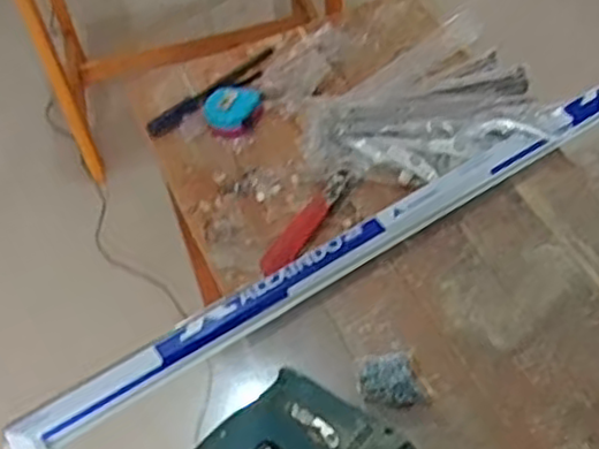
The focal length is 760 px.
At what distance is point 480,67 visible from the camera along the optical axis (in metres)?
1.053

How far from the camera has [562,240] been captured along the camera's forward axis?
0.869 metres

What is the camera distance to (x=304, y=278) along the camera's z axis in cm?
84.4

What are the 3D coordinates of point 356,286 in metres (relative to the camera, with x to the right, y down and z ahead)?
(0.065, 0.071, 0.864)

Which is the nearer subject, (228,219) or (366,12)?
(228,219)

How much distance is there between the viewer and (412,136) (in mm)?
959

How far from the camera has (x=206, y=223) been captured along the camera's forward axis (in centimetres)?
93.6

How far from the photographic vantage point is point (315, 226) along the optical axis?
906 mm

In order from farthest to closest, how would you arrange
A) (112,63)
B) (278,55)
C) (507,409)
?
(112,63)
(278,55)
(507,409)

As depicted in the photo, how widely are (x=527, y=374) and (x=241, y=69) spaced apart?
0.575m

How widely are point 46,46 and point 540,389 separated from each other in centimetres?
120.6

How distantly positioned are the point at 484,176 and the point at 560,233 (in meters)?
0.111

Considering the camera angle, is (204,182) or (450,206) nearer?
(450,206)

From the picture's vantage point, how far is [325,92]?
1.044m

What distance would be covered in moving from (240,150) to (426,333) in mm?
368

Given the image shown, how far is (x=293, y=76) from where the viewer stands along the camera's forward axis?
1.048 metres

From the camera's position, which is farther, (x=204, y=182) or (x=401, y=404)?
(x=204, y=182)

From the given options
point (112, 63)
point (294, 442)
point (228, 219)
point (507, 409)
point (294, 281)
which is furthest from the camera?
point (112, 63)

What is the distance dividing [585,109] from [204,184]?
0.493 metres

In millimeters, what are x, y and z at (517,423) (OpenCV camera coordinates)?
(219, 199, 745)

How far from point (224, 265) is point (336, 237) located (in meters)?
0.138

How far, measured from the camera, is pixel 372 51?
3.599 feet

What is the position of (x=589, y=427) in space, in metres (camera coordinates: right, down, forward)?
(0.289, 0.202, 0.739)
